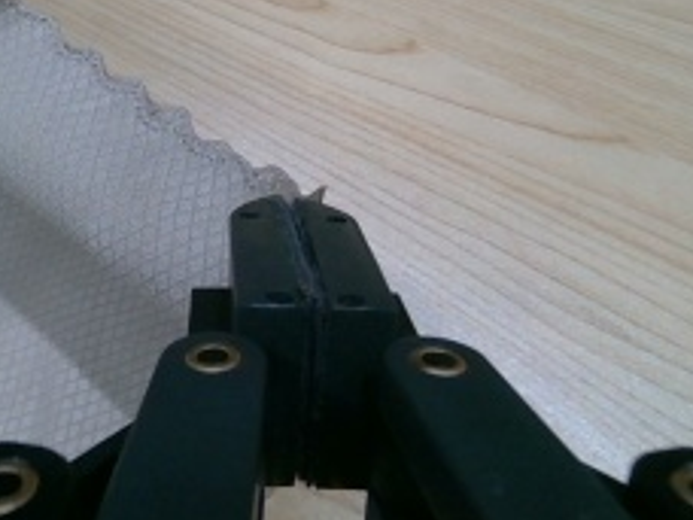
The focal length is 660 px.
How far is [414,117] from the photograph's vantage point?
0.20 meters

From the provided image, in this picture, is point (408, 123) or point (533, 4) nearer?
point (408, 123)

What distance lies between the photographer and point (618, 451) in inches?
6.10

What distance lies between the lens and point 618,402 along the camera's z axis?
160mm

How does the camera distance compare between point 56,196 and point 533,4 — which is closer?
point 56,196

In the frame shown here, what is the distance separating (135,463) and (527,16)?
0.20 meters

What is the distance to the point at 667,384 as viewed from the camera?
0.16 m

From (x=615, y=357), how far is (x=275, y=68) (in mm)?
122

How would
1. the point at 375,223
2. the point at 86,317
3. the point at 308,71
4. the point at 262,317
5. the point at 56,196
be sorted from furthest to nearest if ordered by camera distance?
the point at 308,71, the point at 375,223, the point at 86,317, the point at 56,196, the point at 262,317

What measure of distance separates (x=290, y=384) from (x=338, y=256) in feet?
0.07

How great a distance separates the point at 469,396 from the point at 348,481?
0.073 feet

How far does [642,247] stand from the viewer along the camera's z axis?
179 millimetres

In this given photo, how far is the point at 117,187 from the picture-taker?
4.61 inches

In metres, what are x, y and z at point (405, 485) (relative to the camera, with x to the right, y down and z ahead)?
(0.006, 0.024, 0.074)

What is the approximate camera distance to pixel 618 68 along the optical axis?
0.683 ft

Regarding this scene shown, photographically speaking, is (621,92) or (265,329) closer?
(265,329)

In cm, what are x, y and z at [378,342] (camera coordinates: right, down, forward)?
(0.3, 1.0, 8.1)

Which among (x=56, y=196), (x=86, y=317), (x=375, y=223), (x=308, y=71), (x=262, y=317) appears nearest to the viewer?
(x=262, y=317)

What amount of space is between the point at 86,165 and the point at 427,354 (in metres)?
0.08

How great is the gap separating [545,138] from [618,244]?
3.6cm

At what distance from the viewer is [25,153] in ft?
0.40

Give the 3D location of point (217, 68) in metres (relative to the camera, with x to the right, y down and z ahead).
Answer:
(-0.040, -0.060, 0.200)

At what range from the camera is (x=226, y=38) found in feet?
0.68
